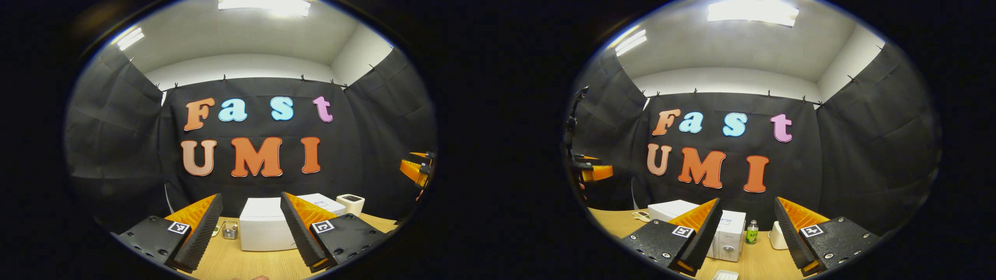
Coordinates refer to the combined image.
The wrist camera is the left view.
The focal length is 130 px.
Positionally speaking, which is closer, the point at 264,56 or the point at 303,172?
the point at 303,172

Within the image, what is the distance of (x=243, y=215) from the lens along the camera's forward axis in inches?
15.47

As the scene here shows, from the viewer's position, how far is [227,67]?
2.052 m

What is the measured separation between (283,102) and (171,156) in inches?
43.55

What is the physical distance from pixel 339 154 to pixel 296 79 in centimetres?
96.4

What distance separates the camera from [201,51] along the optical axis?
2.033 metres

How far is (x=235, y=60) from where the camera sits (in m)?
2.067

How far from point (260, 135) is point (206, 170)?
50.3cm

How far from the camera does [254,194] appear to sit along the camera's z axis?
0.842m

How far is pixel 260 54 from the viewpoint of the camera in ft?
6.712

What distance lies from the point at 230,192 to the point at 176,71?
3.088 meters

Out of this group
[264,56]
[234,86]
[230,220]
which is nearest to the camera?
[230,220]

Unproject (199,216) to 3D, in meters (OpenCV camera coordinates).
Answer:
(-0.046, 0.078, 0.088)

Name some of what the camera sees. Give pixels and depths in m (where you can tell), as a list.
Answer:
- white microwave (261,229): 0.342 m
- small wire basket (230,230)

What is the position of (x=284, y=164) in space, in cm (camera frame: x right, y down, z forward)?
(26.0, 18.7, 85.7)

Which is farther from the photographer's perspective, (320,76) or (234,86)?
(320,76)

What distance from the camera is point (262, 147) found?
0.898 meters

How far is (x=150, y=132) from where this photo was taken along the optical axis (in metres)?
0.826
